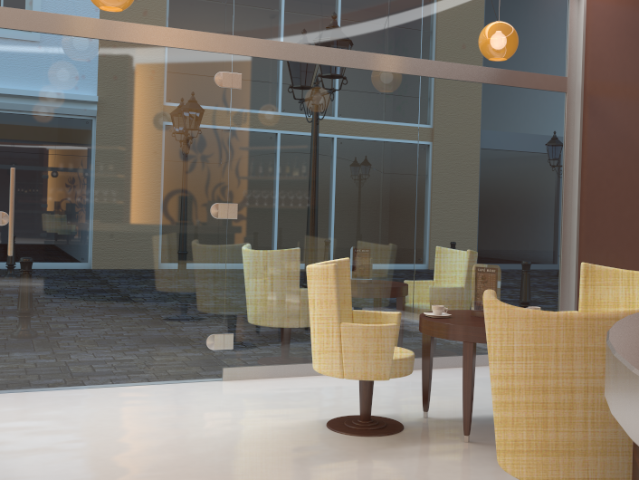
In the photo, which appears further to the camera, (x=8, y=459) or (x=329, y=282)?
(x=329, y=282)

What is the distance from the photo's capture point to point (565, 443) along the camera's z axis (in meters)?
2.78

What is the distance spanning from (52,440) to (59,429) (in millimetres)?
226

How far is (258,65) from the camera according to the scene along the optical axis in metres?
6.22

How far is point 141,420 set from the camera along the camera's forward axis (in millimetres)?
5012

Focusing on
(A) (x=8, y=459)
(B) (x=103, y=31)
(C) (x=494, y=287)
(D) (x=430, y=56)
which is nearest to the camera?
(A) (x=8, y=459)

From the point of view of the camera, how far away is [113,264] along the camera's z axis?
19.3 ft

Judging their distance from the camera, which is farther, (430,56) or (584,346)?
(430,56)

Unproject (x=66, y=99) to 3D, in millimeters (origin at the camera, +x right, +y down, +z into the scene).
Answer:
(-1779, -993, 5714)

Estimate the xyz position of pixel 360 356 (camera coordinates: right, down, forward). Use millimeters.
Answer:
(238, 668, 4630)

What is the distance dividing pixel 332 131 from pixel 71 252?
2.21 meters

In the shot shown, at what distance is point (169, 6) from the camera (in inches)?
234

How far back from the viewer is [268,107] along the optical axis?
20.5 ft

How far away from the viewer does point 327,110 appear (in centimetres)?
645

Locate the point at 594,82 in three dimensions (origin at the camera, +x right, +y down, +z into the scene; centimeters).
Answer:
(250, -143, 715)

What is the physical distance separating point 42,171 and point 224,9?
180 cm

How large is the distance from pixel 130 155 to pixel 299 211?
1365 millimetres

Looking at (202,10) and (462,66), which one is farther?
(462,66)

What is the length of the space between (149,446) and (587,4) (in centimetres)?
548

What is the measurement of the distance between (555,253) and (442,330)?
301 centimetres

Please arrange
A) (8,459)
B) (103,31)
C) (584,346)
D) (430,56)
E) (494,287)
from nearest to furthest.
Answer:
(584,346), (8,459), (494,287), (103,31), (430,56)

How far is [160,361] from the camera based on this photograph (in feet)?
19.8

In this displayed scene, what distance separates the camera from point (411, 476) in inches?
159
